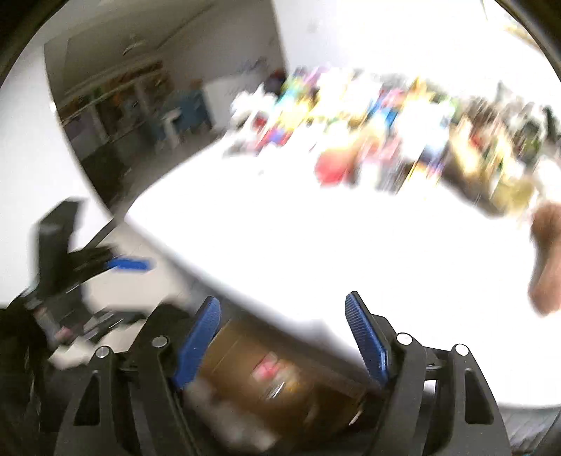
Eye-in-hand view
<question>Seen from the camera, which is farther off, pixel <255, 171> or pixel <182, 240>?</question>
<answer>pixel <255, 171></answer>
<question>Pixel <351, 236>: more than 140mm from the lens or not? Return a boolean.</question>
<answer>true</answer>
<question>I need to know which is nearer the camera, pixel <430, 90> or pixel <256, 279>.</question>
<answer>pixel <256, 279></answer>
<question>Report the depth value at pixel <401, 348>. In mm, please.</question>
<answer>around 65mm</answer>
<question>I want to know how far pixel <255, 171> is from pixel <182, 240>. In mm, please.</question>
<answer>around 165mm</answer>
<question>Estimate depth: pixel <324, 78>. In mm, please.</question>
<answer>around 336mm</answer>
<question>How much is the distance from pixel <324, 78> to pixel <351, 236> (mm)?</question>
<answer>around 355mm</answer>
